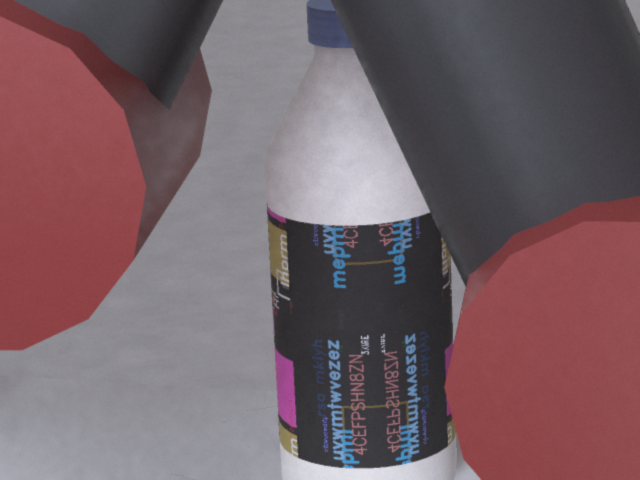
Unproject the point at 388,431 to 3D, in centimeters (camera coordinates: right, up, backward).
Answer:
(2.4, -6.8, -84.4)

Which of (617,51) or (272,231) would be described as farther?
(272,231)

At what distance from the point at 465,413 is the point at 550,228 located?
0.190 feet

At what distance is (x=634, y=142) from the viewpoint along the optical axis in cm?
67.1

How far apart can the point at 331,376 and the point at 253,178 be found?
2931 millimetres

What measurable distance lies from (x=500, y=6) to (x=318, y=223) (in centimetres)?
18.6

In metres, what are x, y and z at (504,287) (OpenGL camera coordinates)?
(0.051, -0.013, -0.660)

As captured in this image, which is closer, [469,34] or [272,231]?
[469,34]

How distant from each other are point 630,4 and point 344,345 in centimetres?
410.7

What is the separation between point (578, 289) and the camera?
65.7cm

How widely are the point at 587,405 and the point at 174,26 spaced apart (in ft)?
0.52

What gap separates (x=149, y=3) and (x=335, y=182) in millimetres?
163

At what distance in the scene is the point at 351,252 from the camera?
0.82 m

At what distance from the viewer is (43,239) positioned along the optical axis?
67.0cm

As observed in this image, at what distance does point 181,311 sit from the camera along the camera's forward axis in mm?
3172

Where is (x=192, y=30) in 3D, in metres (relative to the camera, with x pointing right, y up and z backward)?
(-0.037, 0.060, -0.688)

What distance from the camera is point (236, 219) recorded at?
11.677ft

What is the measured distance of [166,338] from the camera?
307.4 centimetres

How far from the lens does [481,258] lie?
2.252 feet

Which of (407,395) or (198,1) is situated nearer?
(198,1)

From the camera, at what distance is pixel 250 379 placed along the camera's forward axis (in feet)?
9.58
